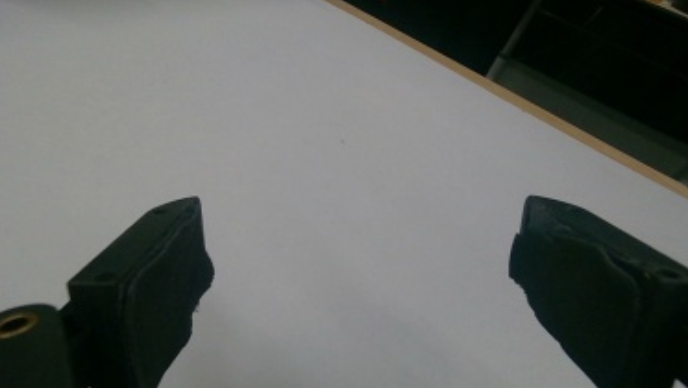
nearer to lens (the point at (457,279) / the point at (91,19)) = The point at (457,279)
viewer distance to the point at (158,172) = 19.7 cm
measured depth of the point at (171,287) = 7.5 cm
the point at (592,309) distance from lens = 7.5 cm
more distant of the point at (331,58) / the point at (104,346) = The point at (331,58)
